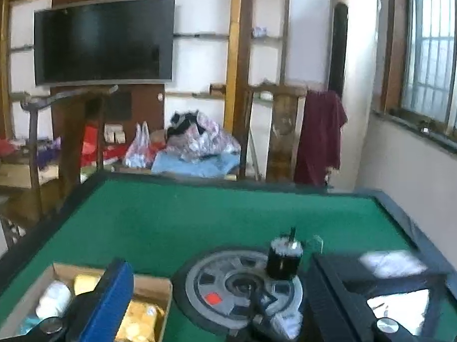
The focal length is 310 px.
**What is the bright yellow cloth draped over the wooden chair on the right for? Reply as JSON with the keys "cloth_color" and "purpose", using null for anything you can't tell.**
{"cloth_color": "dark red, not bright yellow", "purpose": null}

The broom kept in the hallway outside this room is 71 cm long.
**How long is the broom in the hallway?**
The broom in the hallway is 71 cm long.

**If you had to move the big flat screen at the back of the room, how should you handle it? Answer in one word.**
Carefully

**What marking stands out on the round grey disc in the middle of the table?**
It has a small red patch on it.

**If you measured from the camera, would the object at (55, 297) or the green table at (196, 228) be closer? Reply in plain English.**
Depth-wise, of the object at (55, 297) and the green table at (196, 228), the nearer is the object at (55, 297).

